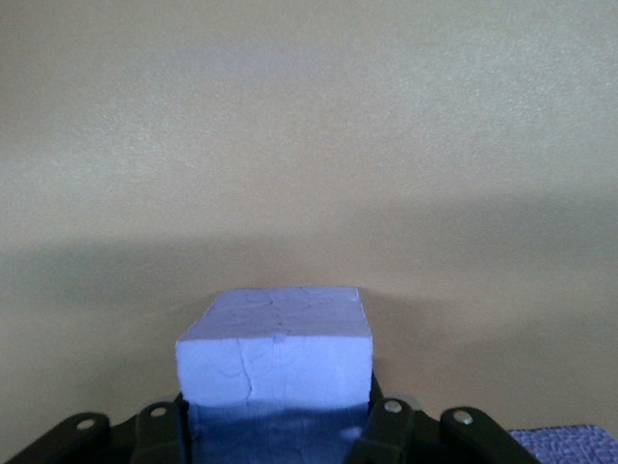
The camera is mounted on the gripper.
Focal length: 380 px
Need the farther of the point at (397, 392) and the point at (352, 396) from the camera. -> the point at (397, 392)
Is it the purple block seen at (274, 350) or the point at (386, 60) that's closer to the camera? -> the purple block seen at (274, 350)
Could you tell me how far apart the purple block seen at (274, 350) and the point at (250, 284) really are? -> 5.7 centimeters
distance camera the point at (448, 446) -> 10.1 centimeters
Distance, the point at (477, 218) to the point at (448, 446)? -> 9.3 centimeters
Depth to the point at (477, 218), please. -> 16.0 centimeters
